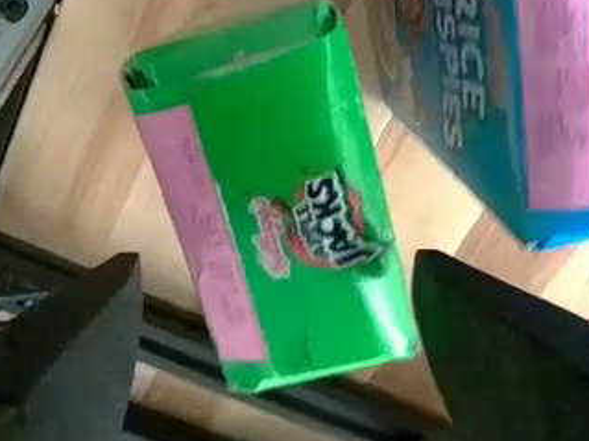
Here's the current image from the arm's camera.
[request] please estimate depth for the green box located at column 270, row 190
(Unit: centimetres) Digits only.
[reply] 11.0
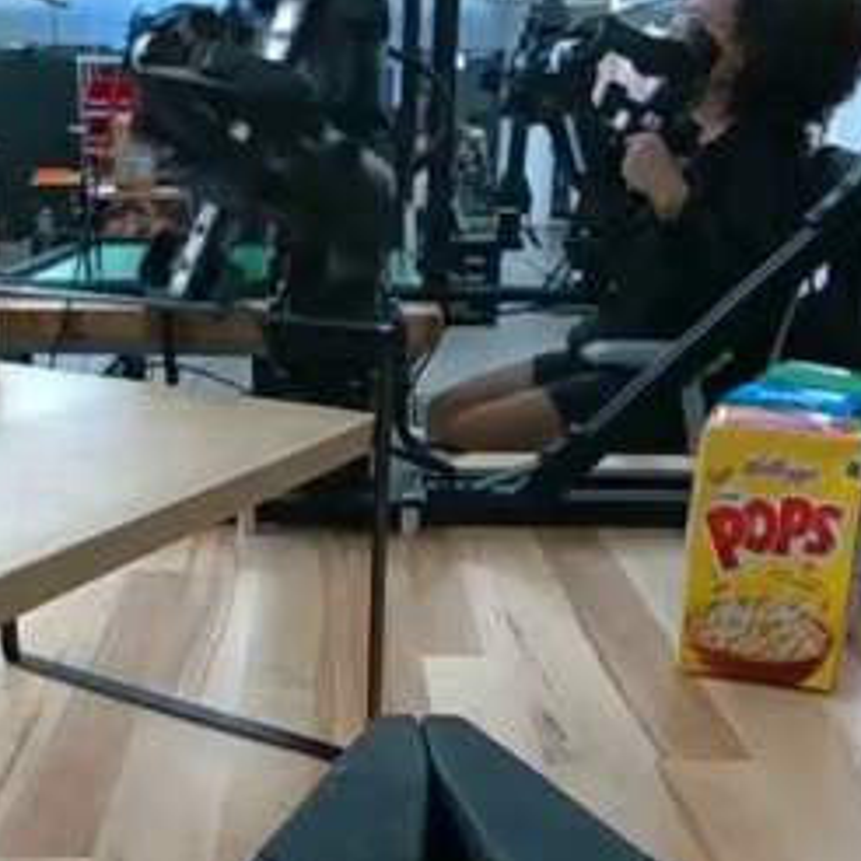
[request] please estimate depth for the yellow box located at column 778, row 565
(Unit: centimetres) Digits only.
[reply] 53.1
